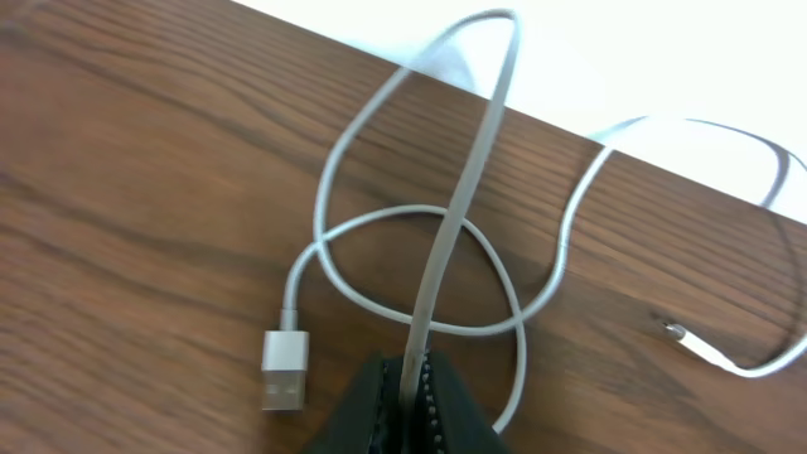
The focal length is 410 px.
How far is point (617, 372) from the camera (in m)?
0.160
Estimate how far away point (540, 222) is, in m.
0.187
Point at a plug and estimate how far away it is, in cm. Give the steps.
Position in the image: (284, 366)
Opposite edges: (285, 331), (285, 409)
Span in pixels = 409 - 331 = 78 px
Real span ≈ 2.7 cm
Distance = focal length * real span / span in pixels = 410 * 2.7 / 78 = 14.2 cm
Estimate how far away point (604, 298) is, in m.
0.174
